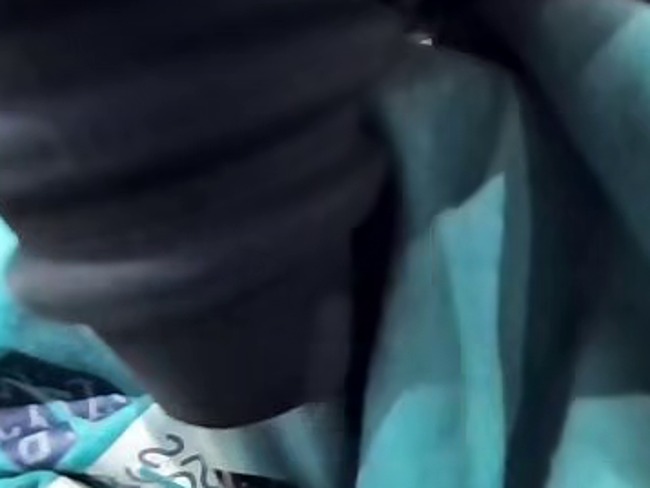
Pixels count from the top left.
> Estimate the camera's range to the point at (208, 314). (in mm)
It's roughly 58 mm from the lens.
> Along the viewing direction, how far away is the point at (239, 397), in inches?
Close to 2.5 in.
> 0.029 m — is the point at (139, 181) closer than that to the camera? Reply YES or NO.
NO.
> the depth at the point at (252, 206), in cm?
The point at (252, 206) sits about 5.4 cm away.
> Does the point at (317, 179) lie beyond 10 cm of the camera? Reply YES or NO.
NO.
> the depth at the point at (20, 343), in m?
Approximately 0.107 m.
